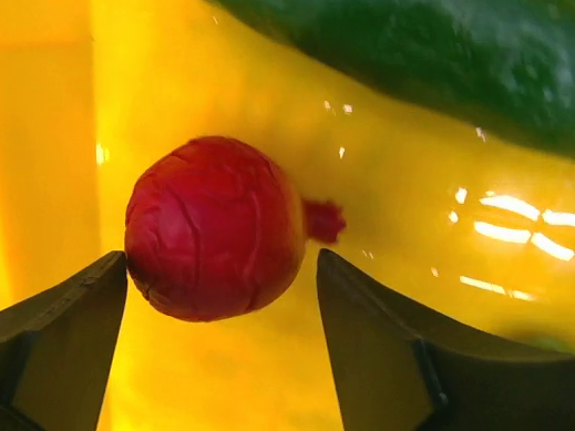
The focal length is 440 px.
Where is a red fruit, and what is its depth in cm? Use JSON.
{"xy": [221, 225], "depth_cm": 12.5}
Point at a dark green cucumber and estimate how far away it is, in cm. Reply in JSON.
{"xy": [458, 23], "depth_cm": 10.2}
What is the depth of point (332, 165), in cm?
17.1
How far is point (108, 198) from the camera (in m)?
0.22
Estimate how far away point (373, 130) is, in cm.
16.0
